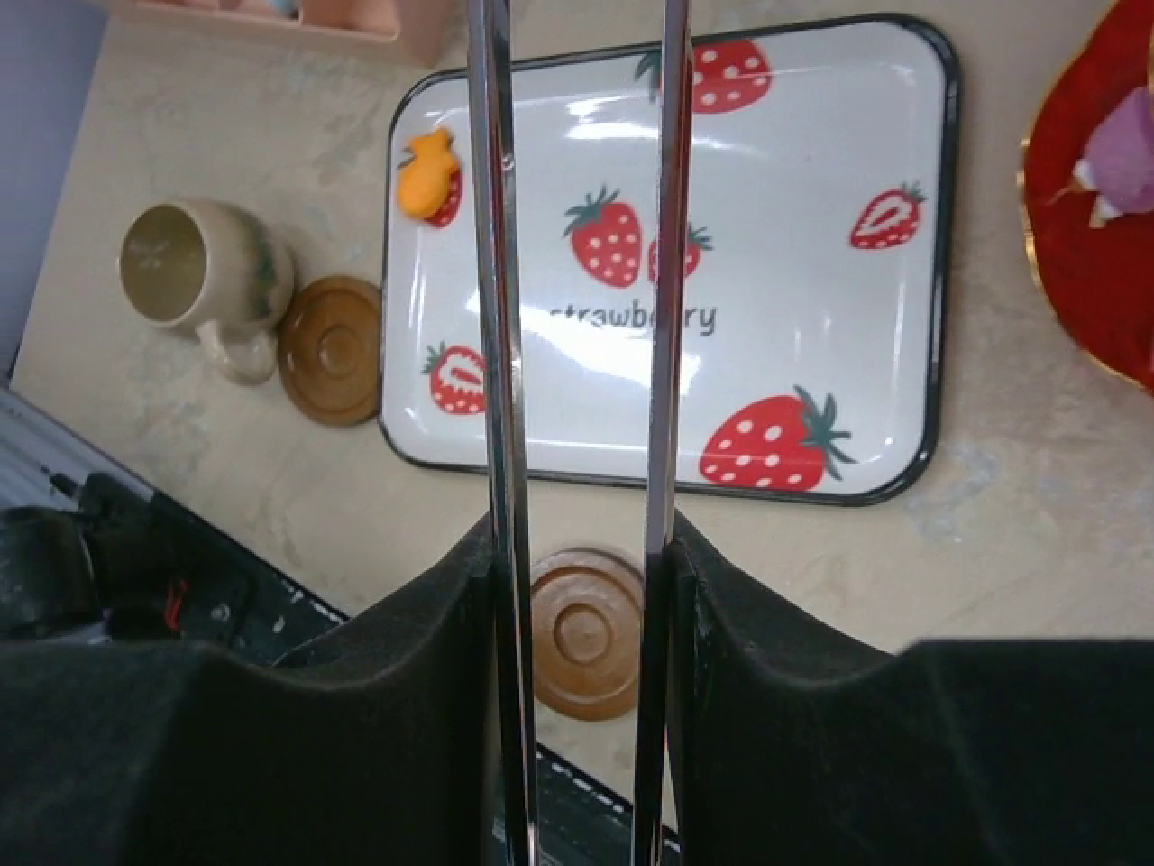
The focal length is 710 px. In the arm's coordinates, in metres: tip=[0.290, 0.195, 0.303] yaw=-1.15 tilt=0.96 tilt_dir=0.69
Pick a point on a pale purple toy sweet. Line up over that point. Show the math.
Pale purple toy sweet: pixel (1120, 154)
Going straight down, the gripper lands at: (758, 478)
Offset right in the picture ~ 0.167 m
Offset up in the picture ~ 0.148 m
Picture right, in the arm's axes = (cos(yaw), sin(yaw)) = (cos(-1.15), sin(-1.15)) = (0.408, -0.913)
Picture up, in the arm's axes = (-sin(yaw), cos(yaw)) = (0.913, 0.408)
Move = offset right * picture right + offset up * picture up = 0.167 * (0.408, -0.913) + 0.148 * (0.913, 0.408) = (0.203, -0.092) m
Target = tip + move = (0.290, 0.195) + (0.203, -0.092) = (0.493, 0.103) m
Length of the move = sqrt(0.203**2 + (-0.092)**2) = 0.223 m
Already lined up (within 0.02 m)? 0.223 >= 0.02, so no
